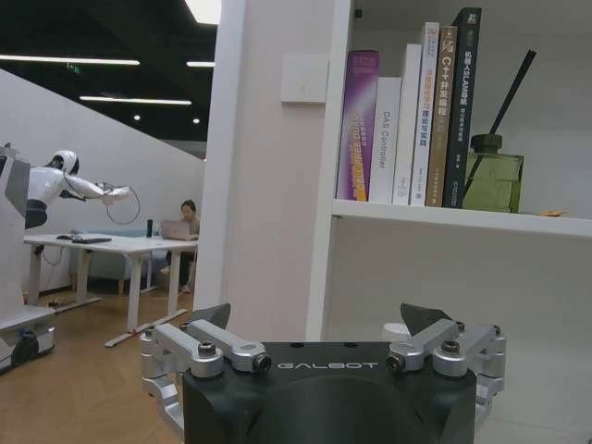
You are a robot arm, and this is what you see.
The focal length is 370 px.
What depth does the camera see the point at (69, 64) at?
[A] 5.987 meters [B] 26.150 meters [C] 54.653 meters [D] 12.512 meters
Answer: A
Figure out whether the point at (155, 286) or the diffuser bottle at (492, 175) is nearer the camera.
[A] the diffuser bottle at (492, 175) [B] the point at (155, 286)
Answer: A
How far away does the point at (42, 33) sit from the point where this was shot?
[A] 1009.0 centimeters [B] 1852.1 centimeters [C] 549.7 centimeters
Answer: C
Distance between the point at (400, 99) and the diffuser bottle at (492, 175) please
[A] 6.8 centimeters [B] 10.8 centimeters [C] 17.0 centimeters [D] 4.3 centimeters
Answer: C
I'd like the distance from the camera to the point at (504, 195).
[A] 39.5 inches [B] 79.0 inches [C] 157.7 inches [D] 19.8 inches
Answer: D
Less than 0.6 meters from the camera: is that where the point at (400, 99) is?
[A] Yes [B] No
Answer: A
